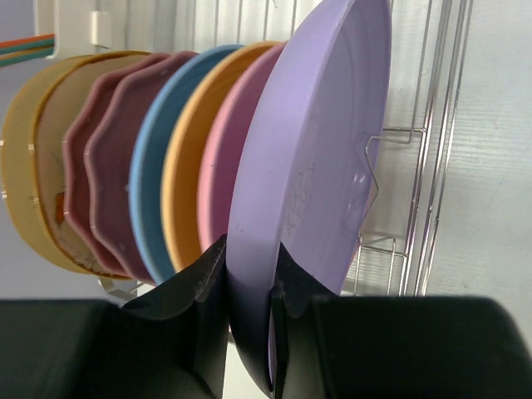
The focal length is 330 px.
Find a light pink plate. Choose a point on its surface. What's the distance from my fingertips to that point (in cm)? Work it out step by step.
Where the fingertips would meet: at (250, 241), depth ≈ 14.9 cm
Light pink plate: at (110, 145), depth ≈ 21.2 cm
Ahead = object depth - fingertip depth = 21.2 - 14.9 = 6.3 cm
Right of the fingertips ≈ -9.4 cm
Down from the fingertips ≈ -5.5 cm
Straight-line distance = sqrt(ahead^2 + right^2 + down^2) = sqrt(6.3^2 + (-9.4)^2 + (-5.5)^2) = 12.6 cm
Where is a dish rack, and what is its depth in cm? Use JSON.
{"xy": [394, 258], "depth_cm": 31.1}
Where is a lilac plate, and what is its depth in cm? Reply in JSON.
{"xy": [298, 133], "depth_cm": 8.9}
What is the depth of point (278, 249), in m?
0.093
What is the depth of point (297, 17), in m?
0.327
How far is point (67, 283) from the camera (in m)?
0.423
